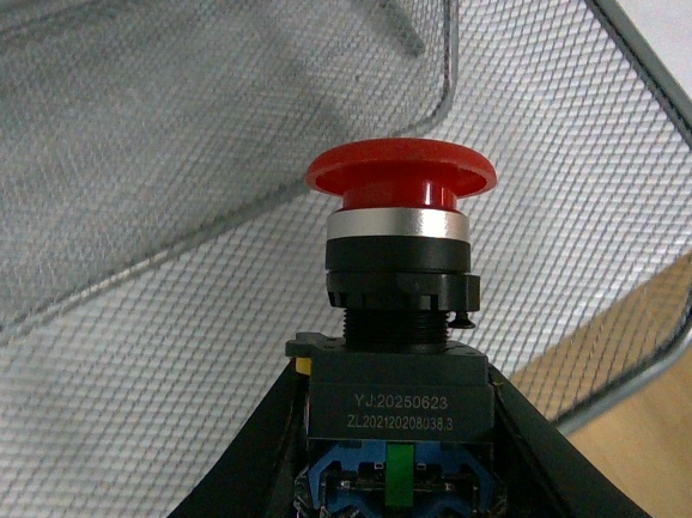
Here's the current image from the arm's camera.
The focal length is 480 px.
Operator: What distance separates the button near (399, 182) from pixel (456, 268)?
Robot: Close to 19 millimetres.
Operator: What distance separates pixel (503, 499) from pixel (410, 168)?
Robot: Close to 60 millimetres.
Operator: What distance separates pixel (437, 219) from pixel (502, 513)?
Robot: Close to 53 millimetres.
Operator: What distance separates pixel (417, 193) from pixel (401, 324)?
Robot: Close to 24 millimetres.
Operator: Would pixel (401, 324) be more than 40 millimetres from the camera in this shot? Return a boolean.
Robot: true
